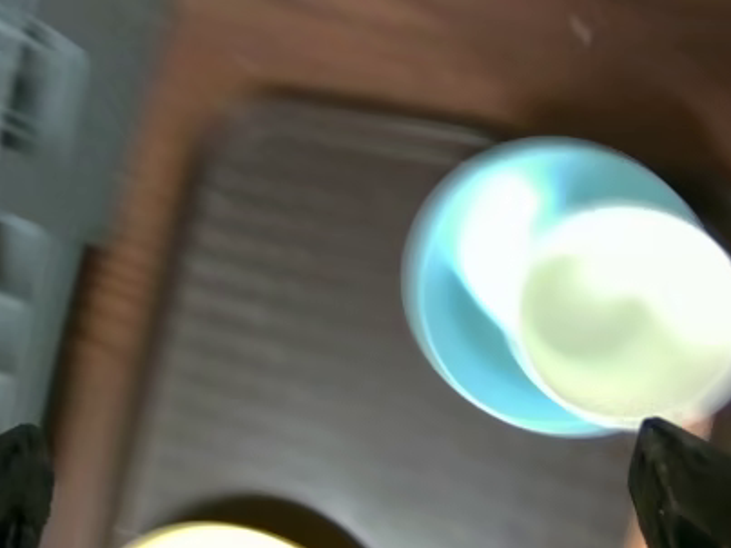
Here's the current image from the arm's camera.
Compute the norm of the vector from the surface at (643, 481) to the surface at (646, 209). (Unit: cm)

About 13.5 centimetres

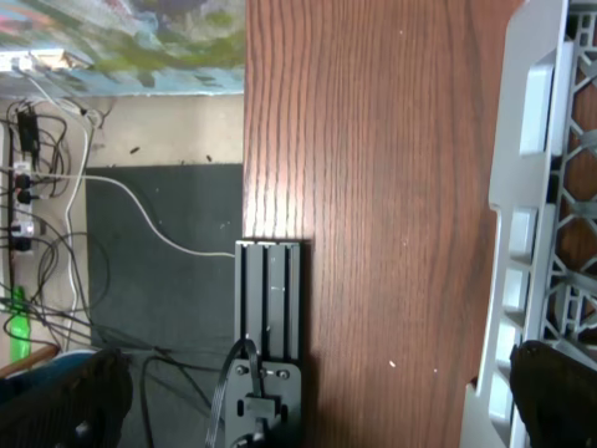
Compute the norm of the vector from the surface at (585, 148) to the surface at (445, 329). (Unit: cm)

About 18.4 centimetres

